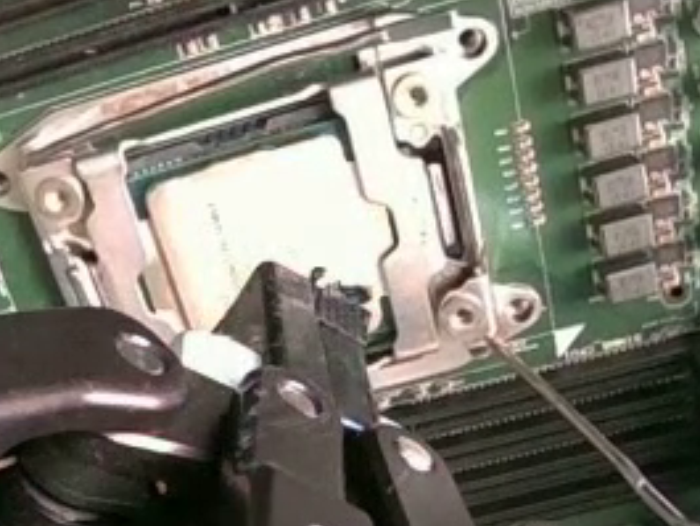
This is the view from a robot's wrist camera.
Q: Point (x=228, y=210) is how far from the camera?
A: 201mm, roughly.
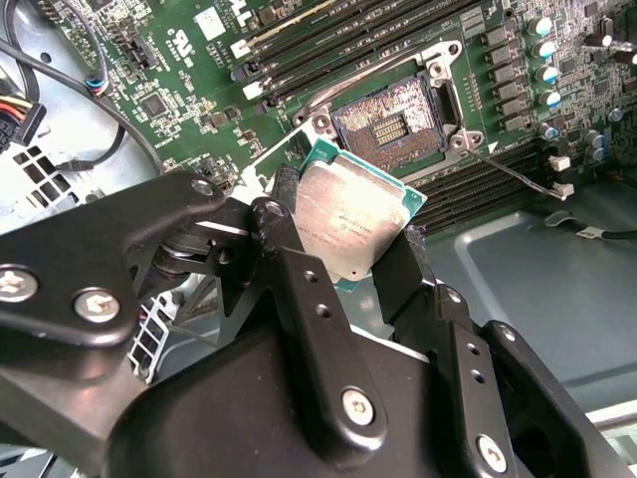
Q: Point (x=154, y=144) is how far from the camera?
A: 242mm, roughly.
